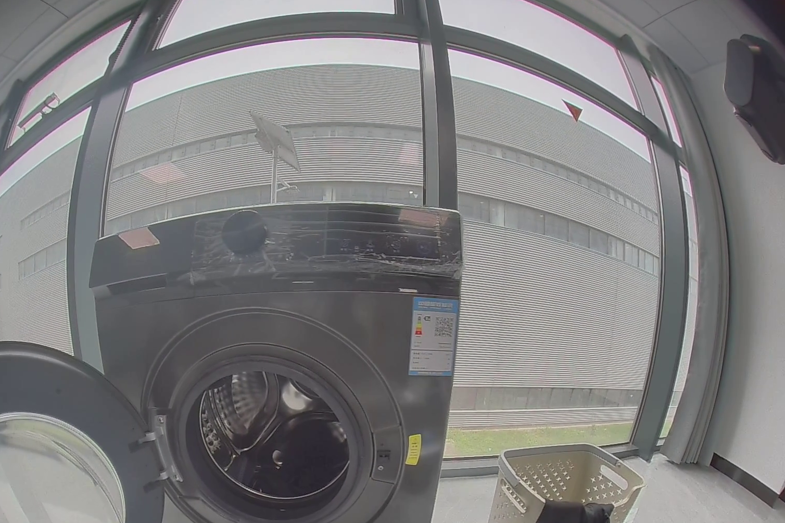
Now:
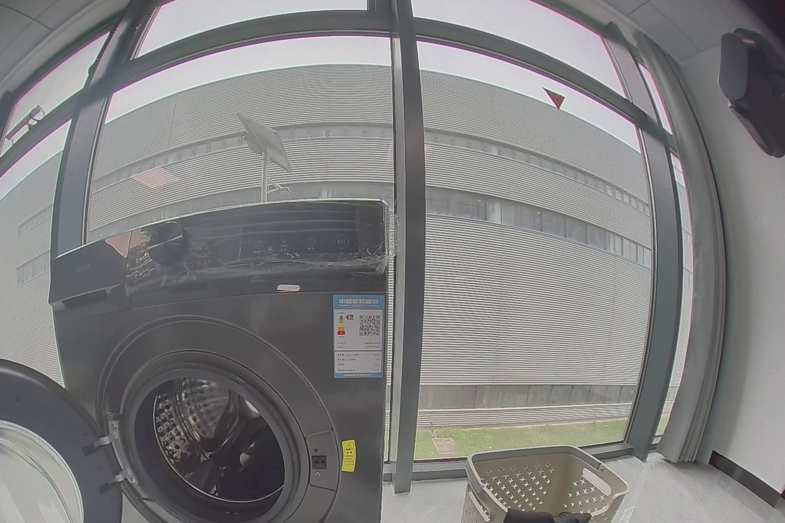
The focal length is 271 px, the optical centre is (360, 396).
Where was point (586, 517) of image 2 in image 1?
[610, 507]
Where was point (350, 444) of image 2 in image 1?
[416, 438]
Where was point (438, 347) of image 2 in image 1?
[461, 349]
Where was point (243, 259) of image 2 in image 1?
[328, 255]
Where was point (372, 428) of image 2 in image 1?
[437, 423]
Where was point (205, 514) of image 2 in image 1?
[253, 511]
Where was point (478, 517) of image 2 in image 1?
[511, 509]
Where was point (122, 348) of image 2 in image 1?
[179, 339]
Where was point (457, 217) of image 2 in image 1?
[482, 224]
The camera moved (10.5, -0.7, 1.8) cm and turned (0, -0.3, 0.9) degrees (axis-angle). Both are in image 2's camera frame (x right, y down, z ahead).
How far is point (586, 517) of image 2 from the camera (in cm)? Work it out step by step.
In image 1: (610, 507)
Lens distortion: too large to triangulate
Depth: about 42.6 cm
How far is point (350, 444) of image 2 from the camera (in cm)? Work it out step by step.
In image 1: (416, 438)
Lens distortion: small
Without the rotation = (416, 438) rotated by (0, 0.3, -0.9) degrees = (418, 437)
Parallax in x = 418 - 350 = 68 px
Pixels from centre = 418 - 360 = 58 px
Depth = (focal length * move right - pixels from centre * move ahead) / parallax = (271 * 10.5 - 58 * 1.8) / 68 = (2845.5 - 104.4) / 68 = 2741.1 / 68 = 40.3 cm
